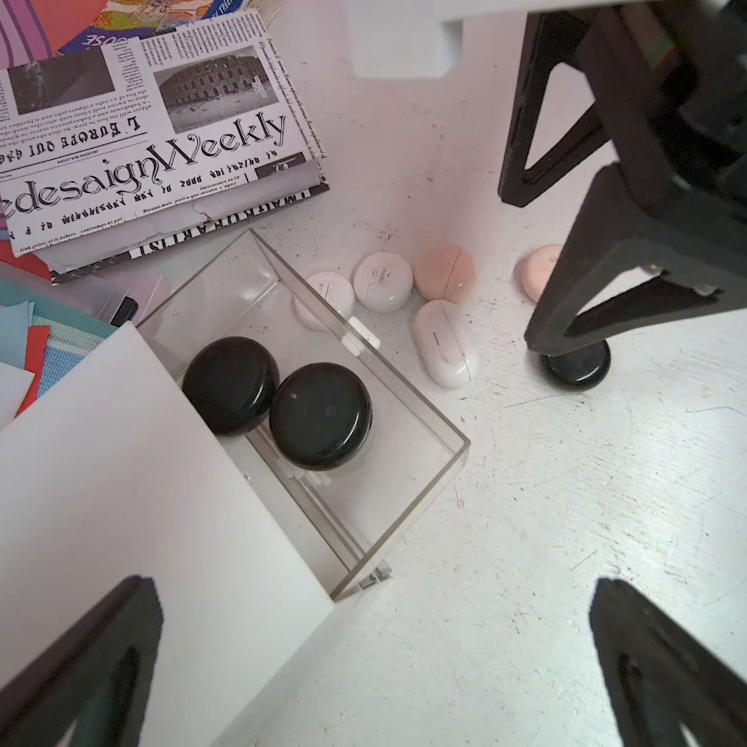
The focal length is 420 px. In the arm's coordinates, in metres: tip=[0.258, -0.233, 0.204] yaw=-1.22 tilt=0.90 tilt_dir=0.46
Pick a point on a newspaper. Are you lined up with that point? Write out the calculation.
Newspaper: pixel (137, 126)
Where the gripper would land if lowered vertically: (436, 579)
Error right in the picture ~ -0.236 m
Error up in the picture ~ 0.331 m
Picture right, in the arm's axes = (cos(yaw), sin(yaw)) = (cos(-1.22), sin(-1.22)) = (0.344, -0.939)
Picture up, in the arm's axes = (-sin(yaw), cos(yaw)) = (0.939, 0.344)
Move = error right * picture right + error up * picture up = -0.236 * (0.344, -0.939) + 0.331 * (0.939, 0.344) = (0.230, 0.335) m
Target = tip + move = (0.258, -0.233) + (0.230, 0.335) = (0.488, 0.102) m
Distance to move = sqrt(0.230**2 + 0.335**2) = 0.406 m
Lined up (within 0.02 m)? 0.406 >= 0.02, so no
